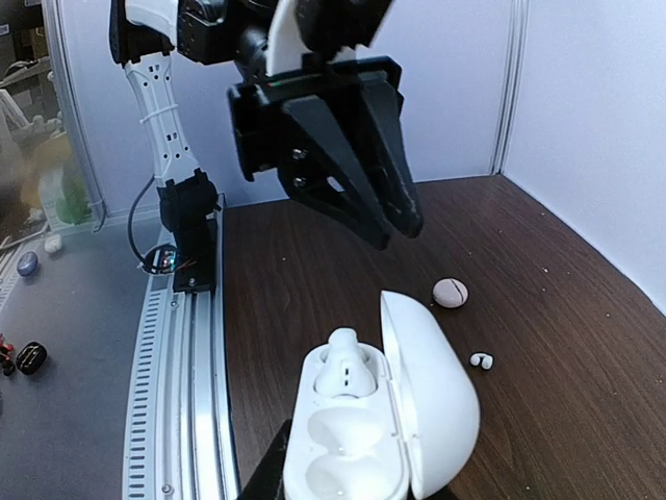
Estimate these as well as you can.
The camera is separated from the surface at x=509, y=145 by 84.8 centimeters.
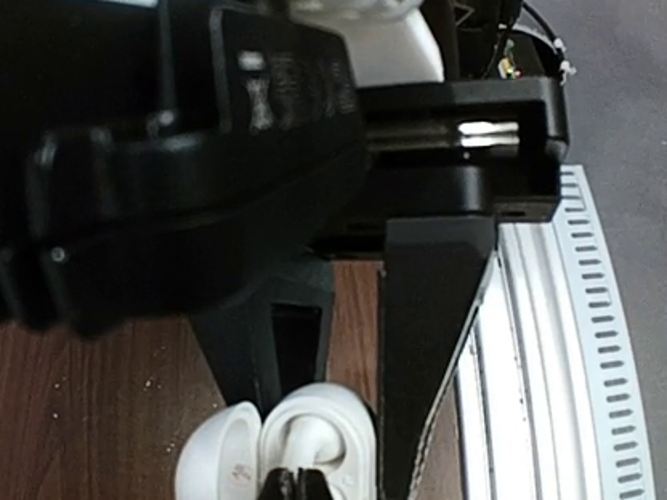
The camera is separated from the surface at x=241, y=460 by 10.2 centimeters.
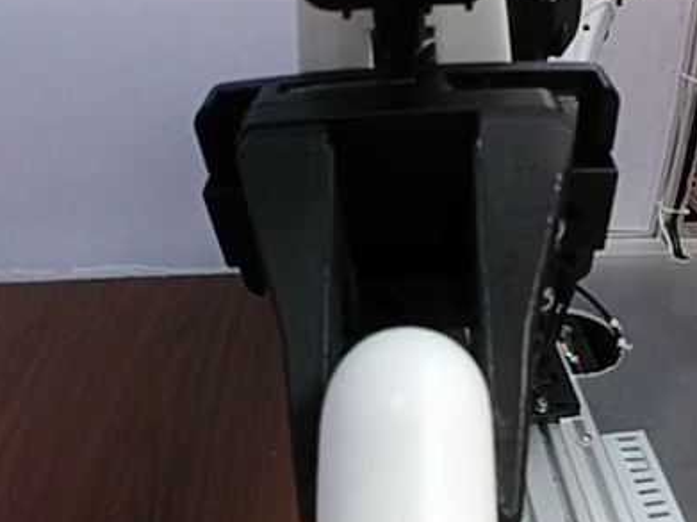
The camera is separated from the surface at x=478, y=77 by 13.4 centimeters.
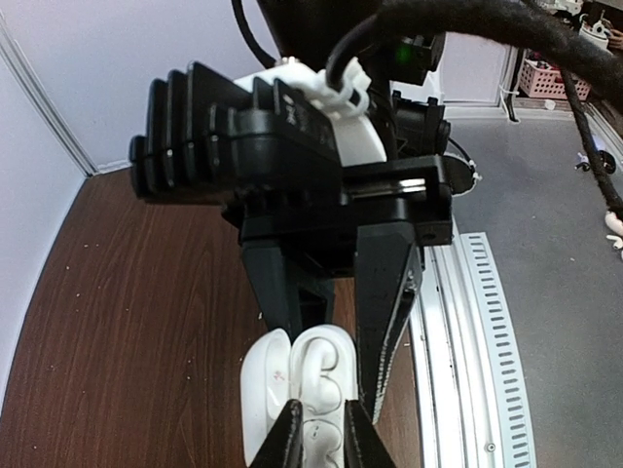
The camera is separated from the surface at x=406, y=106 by 37.2 centimeters.
